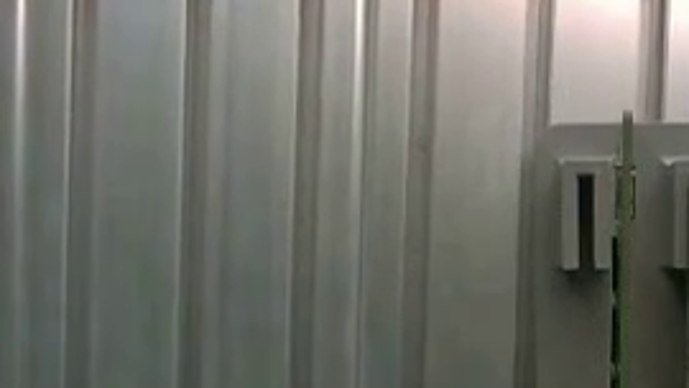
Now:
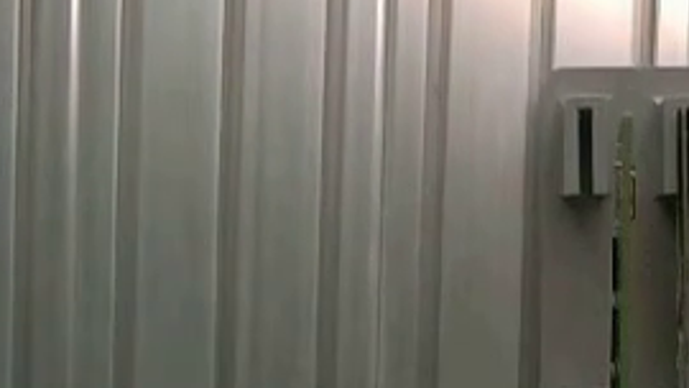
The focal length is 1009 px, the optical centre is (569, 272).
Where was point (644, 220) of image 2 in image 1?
[650, 293]
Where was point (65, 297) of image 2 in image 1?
[10, 377]
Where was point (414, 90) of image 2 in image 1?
[396, 148]
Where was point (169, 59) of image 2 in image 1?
[124, 114]
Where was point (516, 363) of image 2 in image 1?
out of view
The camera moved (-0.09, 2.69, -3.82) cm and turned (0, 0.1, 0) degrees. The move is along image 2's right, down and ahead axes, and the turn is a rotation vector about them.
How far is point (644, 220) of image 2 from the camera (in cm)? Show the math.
In image 1: (650, 293)
Lens distortion: small
With the camera's turn undone = (650, 293) rotated by (0, -0.1, 0) degrees = (648, 293)
Parallax in y = 293 - 220 = 73 px
Pixels from centre = 293 - 272 = 21 px
Depth = (focal length × move down - pixels from centre × move ahead) / parallax = (1009 × 2.69 - 21 × (-3.82)) / 73 = (2714.21 - (-80.22)) / 73 = 2794.43 / 73 = 38.3 cm
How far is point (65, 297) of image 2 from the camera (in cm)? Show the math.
In image 1: (10, 377)
Lens distortion: too large to triangulate
Estimated depth ≈ 38.9 cm
